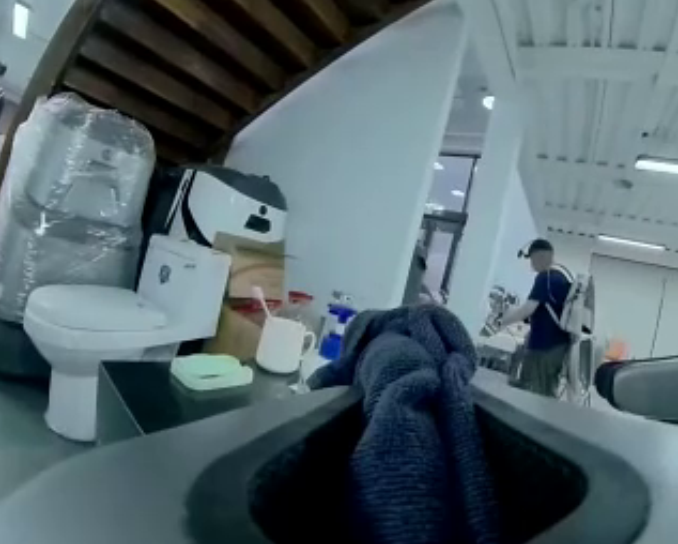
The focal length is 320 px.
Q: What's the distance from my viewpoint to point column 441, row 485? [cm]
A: approximately 7.6 centimetres
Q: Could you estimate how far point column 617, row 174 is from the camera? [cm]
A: approximately 266.1 centimetres
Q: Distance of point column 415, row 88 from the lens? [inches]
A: approximately 61.1 inches
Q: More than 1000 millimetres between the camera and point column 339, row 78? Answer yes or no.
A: yes
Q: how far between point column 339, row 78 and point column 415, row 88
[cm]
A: approximately 58.8 centimetres
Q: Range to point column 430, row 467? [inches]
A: approximately 3.1 inches
